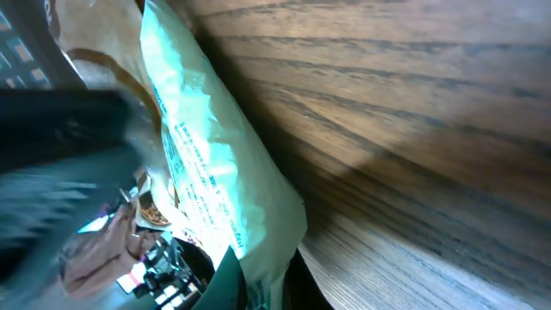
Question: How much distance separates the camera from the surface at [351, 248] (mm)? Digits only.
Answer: 98

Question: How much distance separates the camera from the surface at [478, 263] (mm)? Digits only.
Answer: 61

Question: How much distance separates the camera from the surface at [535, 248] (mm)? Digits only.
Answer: 50

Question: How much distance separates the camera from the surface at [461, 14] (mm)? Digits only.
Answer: 41

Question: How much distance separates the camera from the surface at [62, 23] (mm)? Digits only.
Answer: 124

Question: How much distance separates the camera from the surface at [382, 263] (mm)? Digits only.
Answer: 88

